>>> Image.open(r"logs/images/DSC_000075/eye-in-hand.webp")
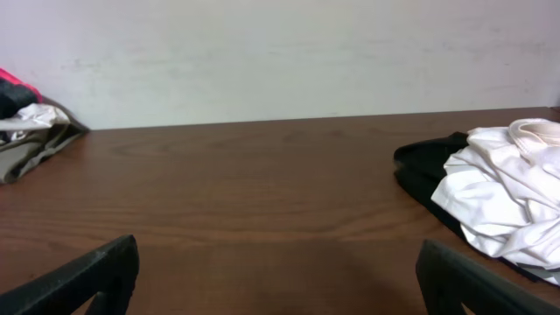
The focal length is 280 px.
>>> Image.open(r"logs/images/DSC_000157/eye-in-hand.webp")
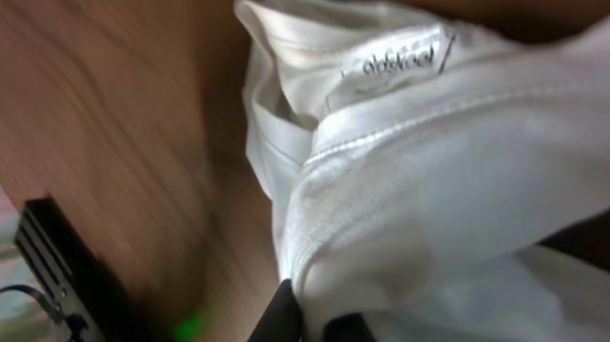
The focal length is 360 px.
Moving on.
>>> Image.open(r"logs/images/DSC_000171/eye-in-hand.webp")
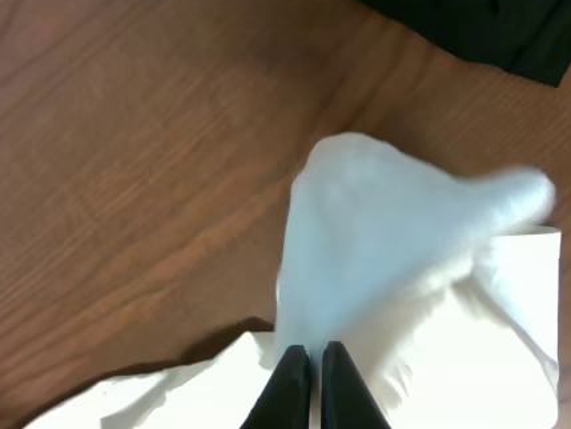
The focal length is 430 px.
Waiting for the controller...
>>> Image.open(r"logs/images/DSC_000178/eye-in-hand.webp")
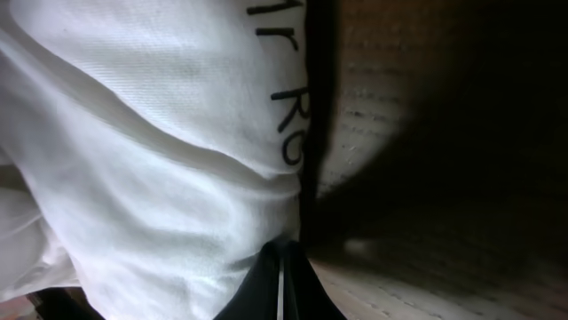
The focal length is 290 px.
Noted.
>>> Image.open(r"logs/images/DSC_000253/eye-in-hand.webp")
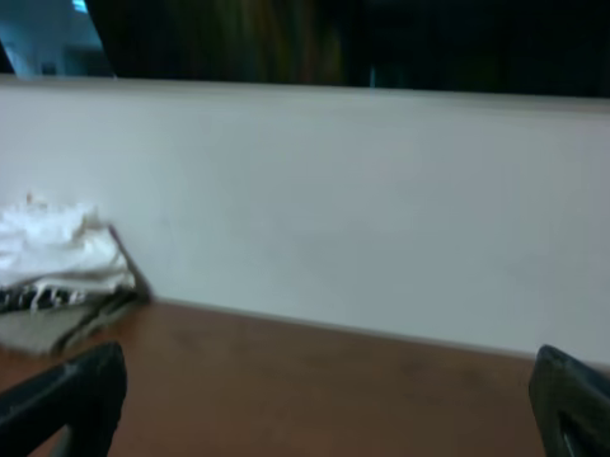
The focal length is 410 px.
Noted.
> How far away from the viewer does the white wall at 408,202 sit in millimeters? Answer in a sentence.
The estimated depth of the white wall at 408,202 from the camera is 592 mm.
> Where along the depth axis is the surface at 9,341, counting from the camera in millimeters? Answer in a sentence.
From the lens, the surface at 9,341 is about 572 mm away.
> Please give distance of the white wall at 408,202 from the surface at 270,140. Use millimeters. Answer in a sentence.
Going straight from the white wall at 408,202 to the surface at 270,140 covers 228 mm.
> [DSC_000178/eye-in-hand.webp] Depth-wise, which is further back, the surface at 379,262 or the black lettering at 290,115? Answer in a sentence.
In terms of distance to the camera, between the surface at 379,262 and the black lettering at 290,115 the larger belongs to the surface at 379,262.
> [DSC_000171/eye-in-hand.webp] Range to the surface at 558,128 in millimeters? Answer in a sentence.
The distance from the camera to the surface at 558,128 is 288 mm.
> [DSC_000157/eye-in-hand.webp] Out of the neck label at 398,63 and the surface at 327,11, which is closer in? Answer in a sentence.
Between the neck label at 398,63 and the surface at 327,11, the one more in the foreground is the neck label at 398,63.
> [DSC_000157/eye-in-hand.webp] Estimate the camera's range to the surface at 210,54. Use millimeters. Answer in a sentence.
The scene depth at the surface at 210,54 is 247 mm.
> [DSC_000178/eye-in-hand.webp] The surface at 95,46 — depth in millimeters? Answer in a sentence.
The range from the camera to the surface at 95,46 is 64 mm.
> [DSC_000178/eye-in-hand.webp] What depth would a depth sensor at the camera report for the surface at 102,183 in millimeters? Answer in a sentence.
From the lens, the surface at 102,183 is about 90 mm away.
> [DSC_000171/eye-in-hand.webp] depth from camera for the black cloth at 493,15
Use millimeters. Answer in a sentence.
From the look of it, the black cloth at 493,15 is 267 mm from the camera.
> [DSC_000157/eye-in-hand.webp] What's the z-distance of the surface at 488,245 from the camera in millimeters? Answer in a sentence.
The surface at 488,245 appears at a camera distance of 135 mm.
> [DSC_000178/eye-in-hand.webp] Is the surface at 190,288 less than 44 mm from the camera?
no
